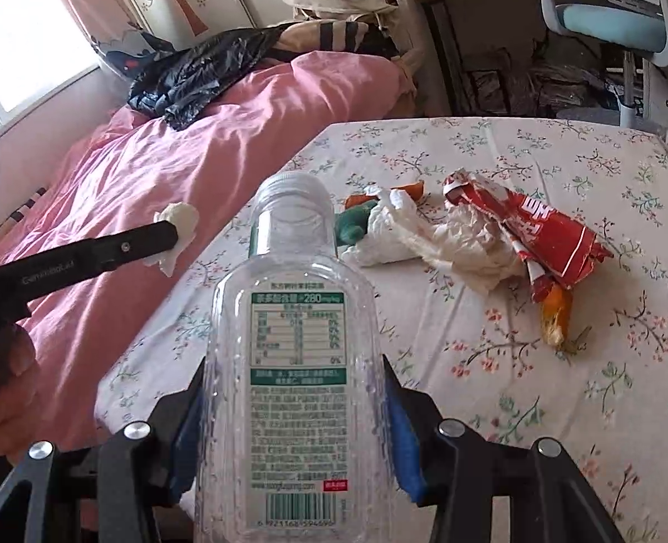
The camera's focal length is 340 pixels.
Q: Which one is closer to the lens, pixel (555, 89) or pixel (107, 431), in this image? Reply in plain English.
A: Pixel (107, 431), it seems.
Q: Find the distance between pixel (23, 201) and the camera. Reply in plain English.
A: The depth is 95.2 centimeters.
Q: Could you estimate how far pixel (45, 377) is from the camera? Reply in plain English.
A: It's roughly 24.1 centimeters from the lens.
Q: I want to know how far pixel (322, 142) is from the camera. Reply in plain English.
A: Approximately 45.8 centimeters.
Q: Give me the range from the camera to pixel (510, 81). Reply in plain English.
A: 110.1 centimeters from the camera.
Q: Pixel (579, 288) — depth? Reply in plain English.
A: Its depth is about 18.8 centimeters.
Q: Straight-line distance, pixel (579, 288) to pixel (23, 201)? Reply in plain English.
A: My estimate is 164.9 centimeters.
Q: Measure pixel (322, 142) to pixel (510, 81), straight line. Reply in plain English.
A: I'd say 114.7 centimeters.
